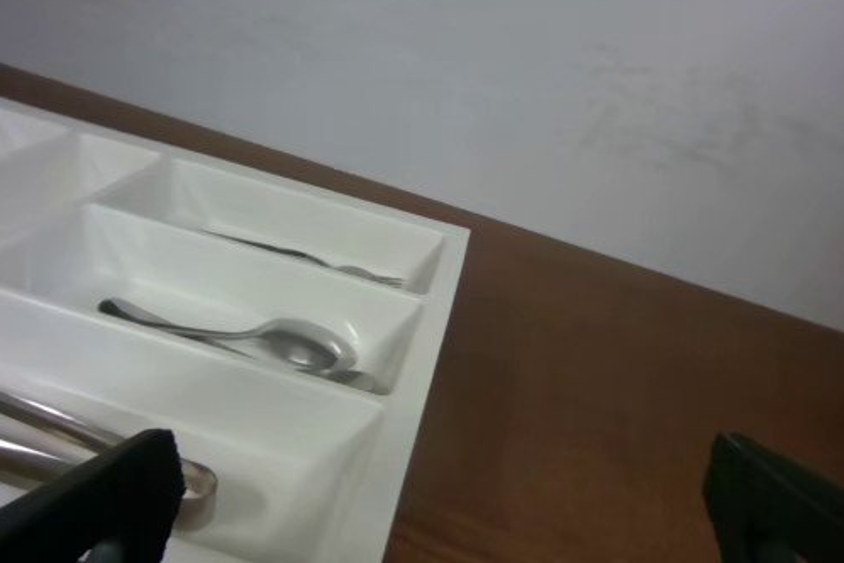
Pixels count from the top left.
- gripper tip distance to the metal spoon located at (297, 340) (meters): 0.28
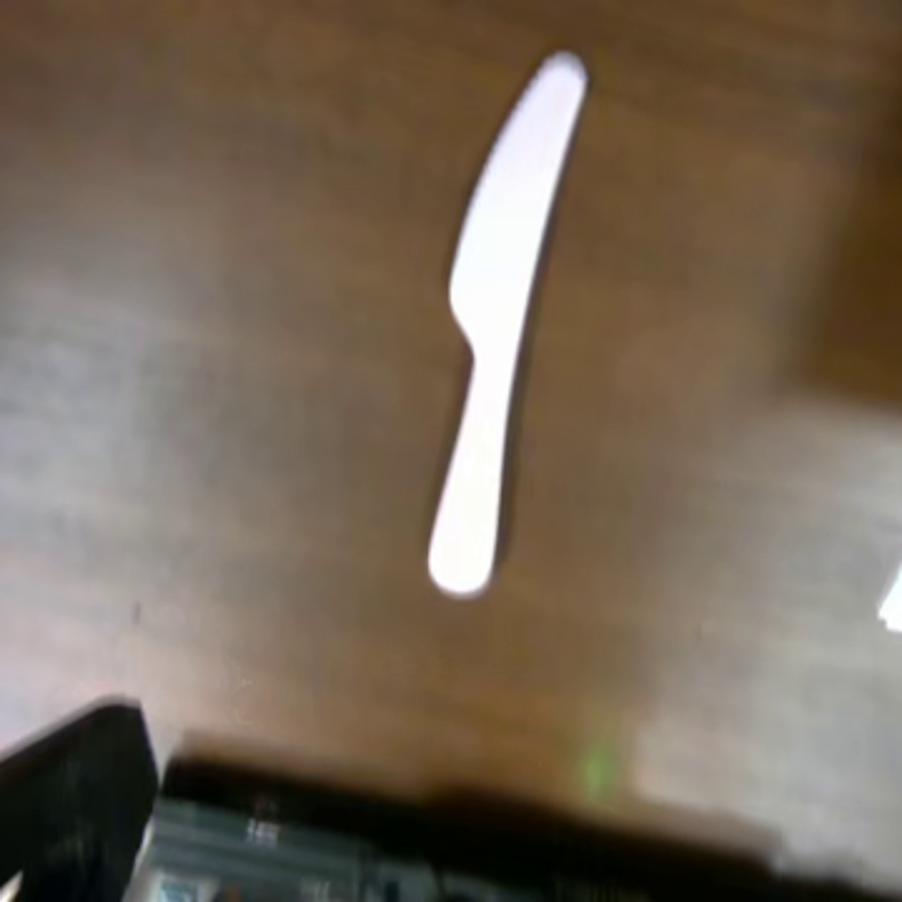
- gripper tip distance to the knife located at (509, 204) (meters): 0.16
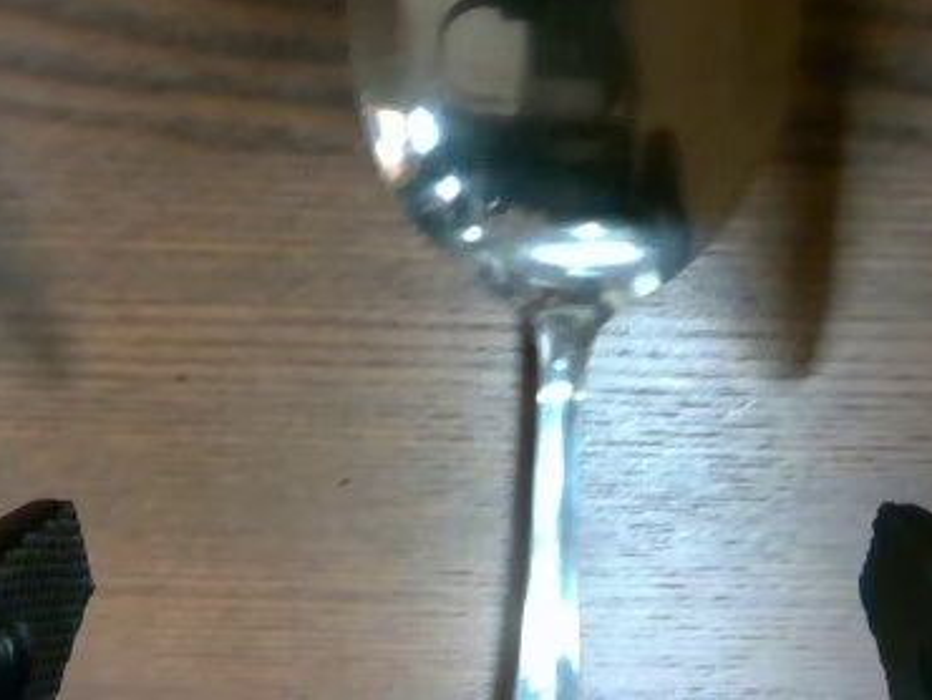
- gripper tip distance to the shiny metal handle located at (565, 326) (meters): 0.03
